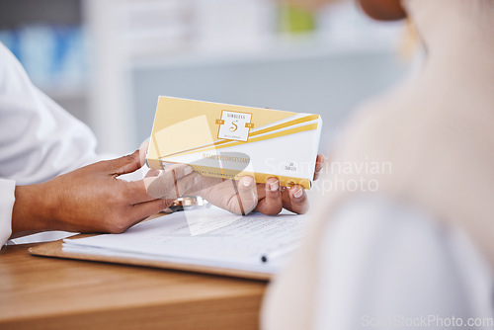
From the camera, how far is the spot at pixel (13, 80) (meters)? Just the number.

1.000

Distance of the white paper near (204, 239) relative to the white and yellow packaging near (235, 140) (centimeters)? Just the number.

12.1

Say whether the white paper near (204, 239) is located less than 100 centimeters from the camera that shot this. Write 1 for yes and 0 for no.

1

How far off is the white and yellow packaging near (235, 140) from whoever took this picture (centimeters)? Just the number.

76.3

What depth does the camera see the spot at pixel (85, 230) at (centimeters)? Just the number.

77.5

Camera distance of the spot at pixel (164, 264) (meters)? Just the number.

0.646

